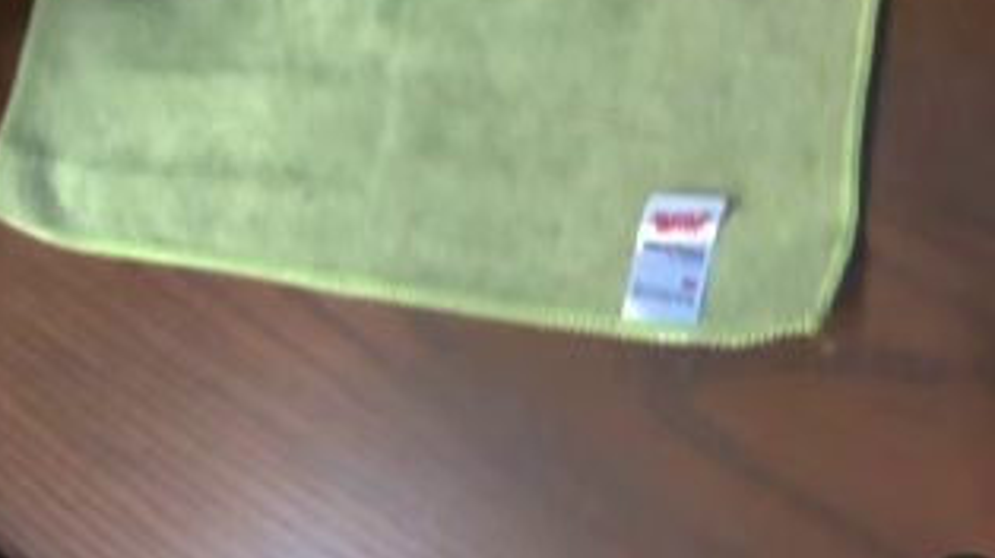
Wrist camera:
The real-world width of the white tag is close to 21 mm.
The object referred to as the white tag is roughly 38 mm long.
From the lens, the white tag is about 297 mm away.
